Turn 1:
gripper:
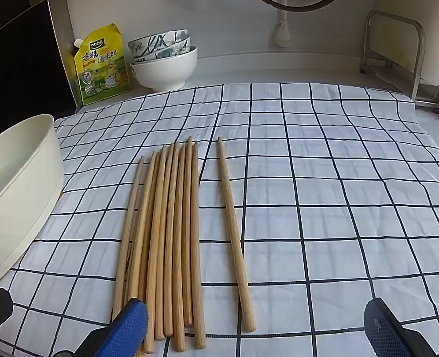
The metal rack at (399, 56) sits 39.7 centimeters from the camera.
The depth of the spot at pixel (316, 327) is 14.2 centimeters.
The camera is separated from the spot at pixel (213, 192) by 26.0 centimeters.
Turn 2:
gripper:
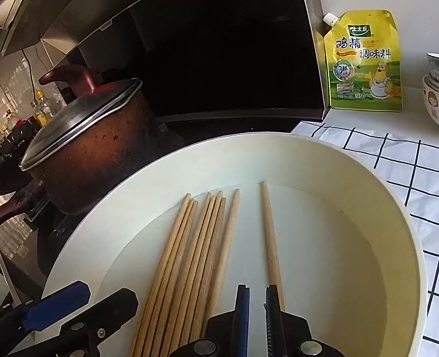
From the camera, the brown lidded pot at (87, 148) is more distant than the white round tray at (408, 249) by 14.7 centimeters.
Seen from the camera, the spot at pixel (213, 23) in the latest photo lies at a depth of 41.3 centimeters.
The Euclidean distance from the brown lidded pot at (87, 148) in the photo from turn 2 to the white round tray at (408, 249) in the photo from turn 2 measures 29.2 centimeters.
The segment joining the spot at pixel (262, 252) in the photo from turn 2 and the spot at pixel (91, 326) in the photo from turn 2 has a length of 14.6 centimeters.
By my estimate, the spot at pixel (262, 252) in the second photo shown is 21.3 centimeters from the camera.
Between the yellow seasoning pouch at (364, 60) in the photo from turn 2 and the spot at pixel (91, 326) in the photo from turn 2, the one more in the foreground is the spot at pixel (91, 326) in the photo from turn 2.
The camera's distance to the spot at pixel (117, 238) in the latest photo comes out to 27.8 centimeters.
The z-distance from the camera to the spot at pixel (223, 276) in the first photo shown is 18.5 centimeters.
